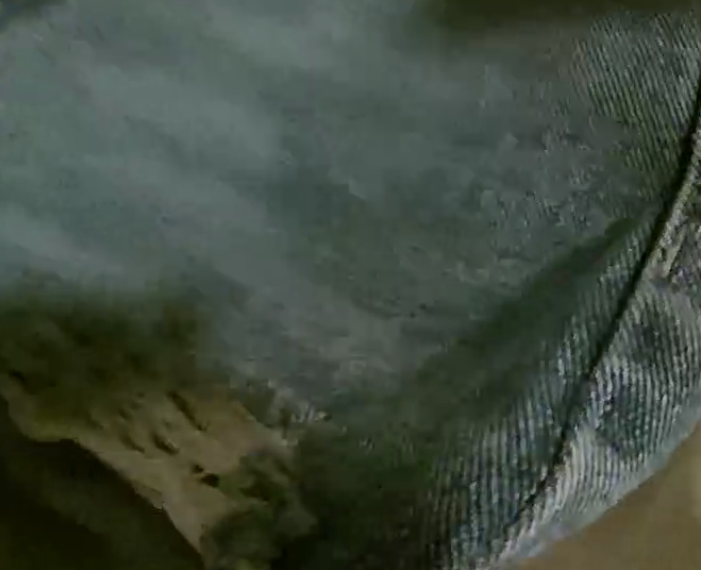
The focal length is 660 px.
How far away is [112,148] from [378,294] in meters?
0.075

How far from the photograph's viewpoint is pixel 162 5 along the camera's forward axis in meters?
0.146

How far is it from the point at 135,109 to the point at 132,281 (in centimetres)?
4.2

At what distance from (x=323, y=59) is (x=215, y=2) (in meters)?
0.031

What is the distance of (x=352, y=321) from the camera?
6.34 inches

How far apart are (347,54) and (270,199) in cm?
4.1

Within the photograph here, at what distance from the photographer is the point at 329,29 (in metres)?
0.156

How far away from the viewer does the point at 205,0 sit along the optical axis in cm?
14.8

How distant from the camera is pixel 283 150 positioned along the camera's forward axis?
157 mm

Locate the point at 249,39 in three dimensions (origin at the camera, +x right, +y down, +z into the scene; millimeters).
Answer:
(-25, -61, 152)

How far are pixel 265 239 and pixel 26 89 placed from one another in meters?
0.072

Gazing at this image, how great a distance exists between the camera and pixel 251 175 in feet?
0.514

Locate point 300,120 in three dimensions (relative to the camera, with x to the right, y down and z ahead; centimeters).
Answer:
(-1.2, -4.1, 15.7)

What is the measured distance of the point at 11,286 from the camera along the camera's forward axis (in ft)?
0.483

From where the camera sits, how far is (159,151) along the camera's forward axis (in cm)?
15.1

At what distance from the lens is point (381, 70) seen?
15.8 cm

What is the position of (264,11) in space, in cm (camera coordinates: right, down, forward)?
(-2.1, -6.9, 15.2)

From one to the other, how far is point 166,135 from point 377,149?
0.052 m
